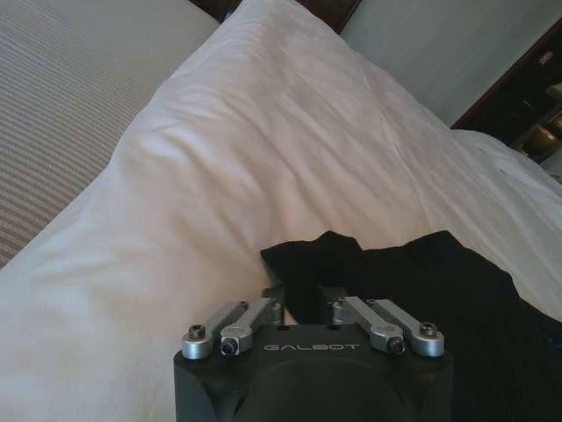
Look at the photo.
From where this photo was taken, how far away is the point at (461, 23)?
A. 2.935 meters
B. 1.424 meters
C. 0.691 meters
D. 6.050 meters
A
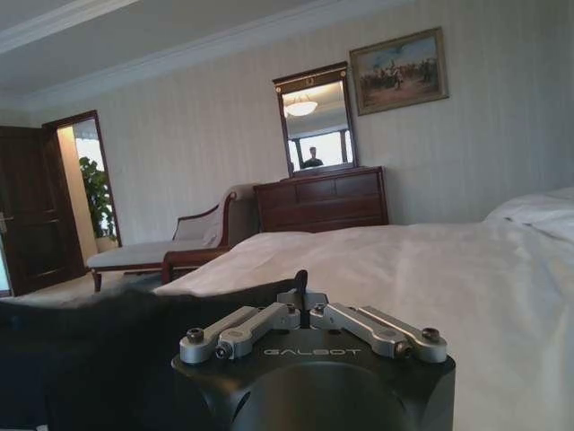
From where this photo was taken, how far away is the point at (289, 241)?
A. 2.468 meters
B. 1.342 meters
B
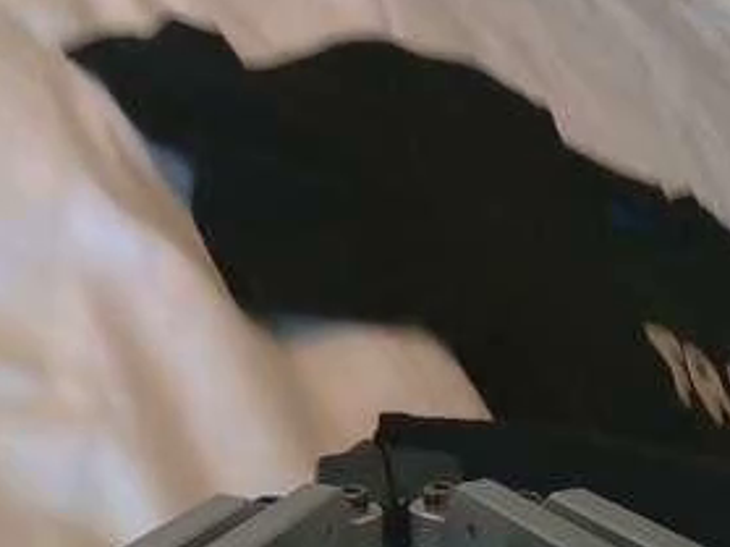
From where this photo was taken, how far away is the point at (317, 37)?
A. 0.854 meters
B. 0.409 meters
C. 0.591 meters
C
